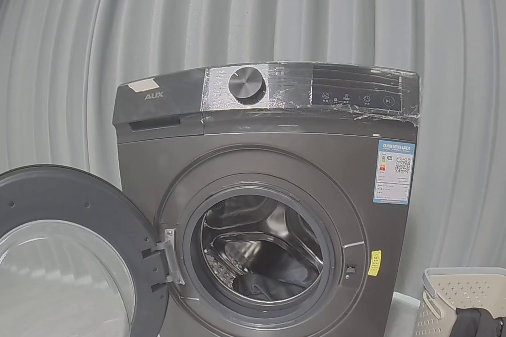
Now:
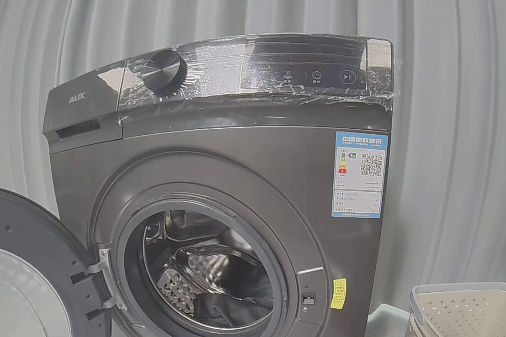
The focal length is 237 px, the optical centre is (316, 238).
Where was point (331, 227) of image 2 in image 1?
[371, 210]
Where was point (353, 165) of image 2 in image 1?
[390, 165]
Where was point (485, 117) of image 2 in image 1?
[487, 122]
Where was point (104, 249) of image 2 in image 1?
[170, 229]
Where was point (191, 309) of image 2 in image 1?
[231, 288]
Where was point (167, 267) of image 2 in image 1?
[207, 252]
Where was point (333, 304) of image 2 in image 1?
[370, 271]
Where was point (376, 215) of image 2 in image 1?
[405, 202]
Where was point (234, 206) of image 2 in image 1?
[297, 193]
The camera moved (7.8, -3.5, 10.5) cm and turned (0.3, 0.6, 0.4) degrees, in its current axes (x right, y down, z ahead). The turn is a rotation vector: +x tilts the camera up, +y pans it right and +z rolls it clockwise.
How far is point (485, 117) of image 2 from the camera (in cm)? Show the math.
In image 1: (487, 122)
Lens distortion: too large to triangulate
Depth ~ 74.3 cm
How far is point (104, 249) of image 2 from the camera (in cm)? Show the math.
In image 1: (170, 229)
Lens distortion: too large to triangulate
Depth ~ 35.2 cm
